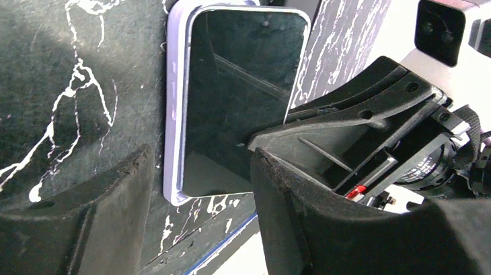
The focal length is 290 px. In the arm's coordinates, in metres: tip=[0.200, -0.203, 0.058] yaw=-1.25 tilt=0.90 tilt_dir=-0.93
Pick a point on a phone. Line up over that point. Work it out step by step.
Phone: pixel (239, 64)
Where the gripper would land: (144, 118)
Offset right in the picture: about 0.048 m
Offset up in the picture: about 0.027 m
Picture right, in the arm's axes = (cos(yaw), sin(yaw)) = (cos(-1.25), sin(-1.25)) = (0.315, -0.949)
Picture up, in the arm's axes = (-sin(yaw), cos(yaw)) = (0.949, 0.315)
Move = offset right * picture right + offset up * picture up = 0.048 * (0.315, -0.949) + 0.027 * (0.949, 0.315) = (0.041, -0.037) m
Target = tip + move = (0.200, -0.203) + (0.041, -0.037) = (0.241, -0.240) m
Length of the move = sqrt(0.041^2 + (-0.037)^2) = 0.055 m
Lined up to begin with (within 0.02 m)? 0.055 >= 0.02, so no
